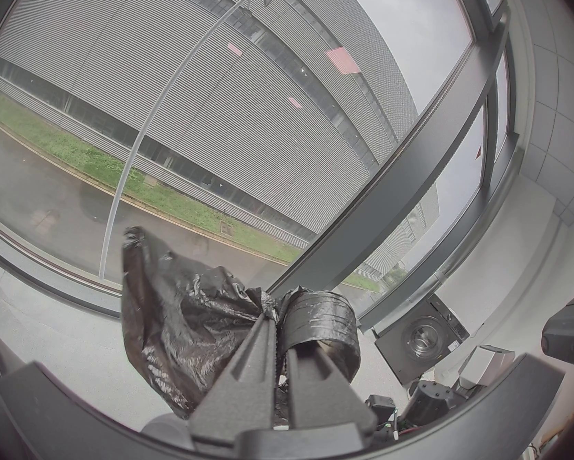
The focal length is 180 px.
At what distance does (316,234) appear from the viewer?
693 millimetres

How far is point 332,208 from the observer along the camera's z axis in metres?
0.668

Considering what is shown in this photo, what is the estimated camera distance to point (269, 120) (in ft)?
1.316

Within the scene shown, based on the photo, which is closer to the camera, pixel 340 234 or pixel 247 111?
pixel 247 111

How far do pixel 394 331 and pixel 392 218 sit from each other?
1.757 metres

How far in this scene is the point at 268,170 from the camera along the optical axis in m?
0.491

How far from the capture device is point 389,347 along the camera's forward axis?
5.157ft

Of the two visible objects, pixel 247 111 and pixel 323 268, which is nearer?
pixel 247 111

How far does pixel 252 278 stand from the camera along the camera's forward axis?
0.751 metres

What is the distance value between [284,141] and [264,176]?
0.115 m

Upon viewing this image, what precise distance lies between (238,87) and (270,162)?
22.1cm

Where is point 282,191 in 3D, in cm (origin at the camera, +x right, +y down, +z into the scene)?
(-1.4, -11.7, 53.8)

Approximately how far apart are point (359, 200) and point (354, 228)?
113 mm

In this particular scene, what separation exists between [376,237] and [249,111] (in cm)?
52.4

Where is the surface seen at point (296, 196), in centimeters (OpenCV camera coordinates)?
(3.1, -10.7, 57.6)

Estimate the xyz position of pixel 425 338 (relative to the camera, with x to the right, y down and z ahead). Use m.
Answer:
(1.435, 1.136, 1.418)

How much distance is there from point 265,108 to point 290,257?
0.546m

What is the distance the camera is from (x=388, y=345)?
1593mm

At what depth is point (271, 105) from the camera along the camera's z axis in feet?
1.287

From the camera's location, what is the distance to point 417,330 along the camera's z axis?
1.490 m
